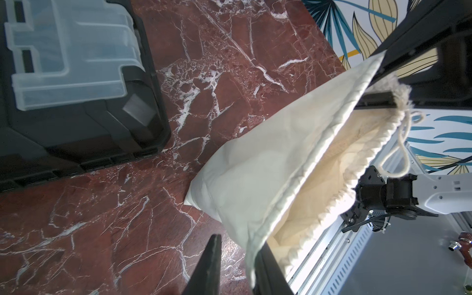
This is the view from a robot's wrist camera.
**Question:** In the image from the wrist camera, what shift lines the gripper up on the plastic toolbox at x=84, y=118 in cm? Answer in a sentence.
**Answer:** Lining up the fingers on the plastic toolbox at x=84, y=118 means moving them 14.2 cm left and 4.0 cm up.

**Question:** The plastic toolbox at x=84, y=118: still ahead of the fingertips after they advance 20 cm in the direction they face? (yes/no)
**Answer:** No.

